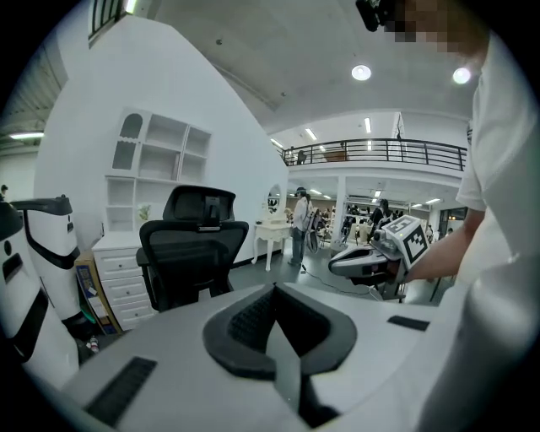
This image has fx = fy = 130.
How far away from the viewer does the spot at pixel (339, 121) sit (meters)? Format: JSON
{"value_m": 4.84}
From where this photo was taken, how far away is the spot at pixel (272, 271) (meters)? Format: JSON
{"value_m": 2.08}
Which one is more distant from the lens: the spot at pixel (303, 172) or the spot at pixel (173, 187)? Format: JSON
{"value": "spot at pixel (303, 172)"}
